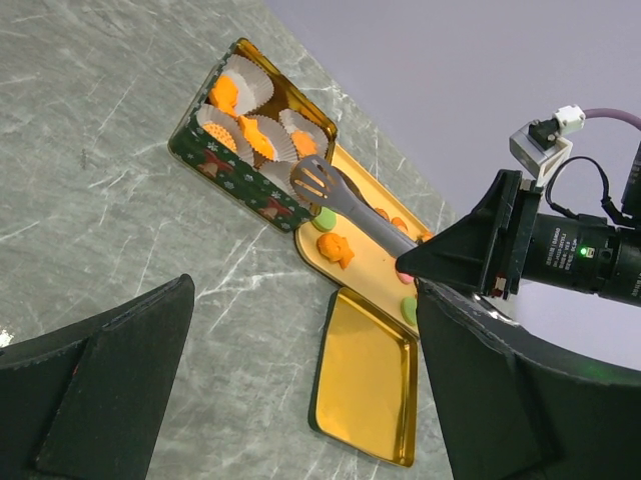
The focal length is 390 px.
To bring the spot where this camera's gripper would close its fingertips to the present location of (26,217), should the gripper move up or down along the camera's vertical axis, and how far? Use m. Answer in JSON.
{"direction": "up", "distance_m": 0.036}

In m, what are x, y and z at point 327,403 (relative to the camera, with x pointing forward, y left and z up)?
(0.427, -0.009, -0.176)

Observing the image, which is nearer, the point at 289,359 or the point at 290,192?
the point at 289,359

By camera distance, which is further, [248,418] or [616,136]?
[616,136]

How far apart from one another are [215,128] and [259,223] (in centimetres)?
11.4

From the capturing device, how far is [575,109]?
1.030 feet

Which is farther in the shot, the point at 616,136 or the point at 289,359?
the point at 616,136

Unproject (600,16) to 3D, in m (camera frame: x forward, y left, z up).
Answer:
(0.548, -0.397, 0.319)

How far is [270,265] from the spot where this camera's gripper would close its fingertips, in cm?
29.5

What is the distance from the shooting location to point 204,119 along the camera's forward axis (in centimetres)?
42.2

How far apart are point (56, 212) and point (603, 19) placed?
0.72 m

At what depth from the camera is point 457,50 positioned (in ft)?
2.05

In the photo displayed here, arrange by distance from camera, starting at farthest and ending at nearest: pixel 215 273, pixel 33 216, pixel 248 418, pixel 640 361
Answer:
pixel 640 361 > pixel 215 273 > pixel 248 418 > pixel 33 216

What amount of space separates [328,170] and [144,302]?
29.9 centimetres

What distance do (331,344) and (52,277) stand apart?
0.956 ft

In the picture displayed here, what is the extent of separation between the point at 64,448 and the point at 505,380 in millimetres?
89

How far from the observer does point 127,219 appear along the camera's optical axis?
339 mm

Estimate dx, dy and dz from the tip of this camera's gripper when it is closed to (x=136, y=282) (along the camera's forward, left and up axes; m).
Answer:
(0.178, 0.147, -0.016)

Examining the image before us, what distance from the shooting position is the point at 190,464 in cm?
30.8

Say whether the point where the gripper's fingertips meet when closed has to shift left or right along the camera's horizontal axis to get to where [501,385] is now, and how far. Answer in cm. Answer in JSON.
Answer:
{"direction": "right", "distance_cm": 4.3}

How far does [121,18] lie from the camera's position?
0.41 metres

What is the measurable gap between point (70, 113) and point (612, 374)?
40.0cm

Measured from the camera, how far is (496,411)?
0.08 meters

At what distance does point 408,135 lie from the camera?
0.77 metres

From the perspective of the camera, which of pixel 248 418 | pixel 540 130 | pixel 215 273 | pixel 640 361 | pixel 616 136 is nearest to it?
pixel 540 130

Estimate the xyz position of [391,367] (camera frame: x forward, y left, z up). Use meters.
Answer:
(0.531, -0.098, -0.170)

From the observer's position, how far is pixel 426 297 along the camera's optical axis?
13.7 cm
